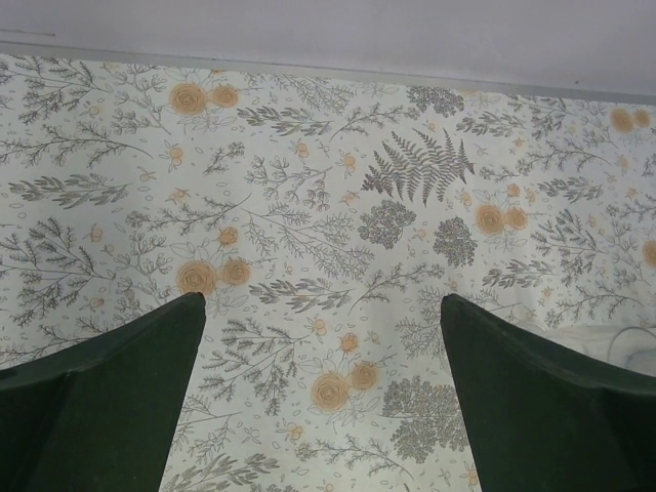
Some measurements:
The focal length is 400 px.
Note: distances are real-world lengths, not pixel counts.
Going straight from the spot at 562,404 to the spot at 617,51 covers 621 mm.
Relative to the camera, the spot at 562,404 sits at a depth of 73 mm.
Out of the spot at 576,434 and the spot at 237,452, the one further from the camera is the spot at 237,452.
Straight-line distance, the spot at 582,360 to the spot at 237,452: 379 mm.
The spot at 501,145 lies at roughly 532 mm from the camera.
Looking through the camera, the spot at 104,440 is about 84 mm away.
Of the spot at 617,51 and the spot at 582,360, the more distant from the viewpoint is the spot at 617,51.
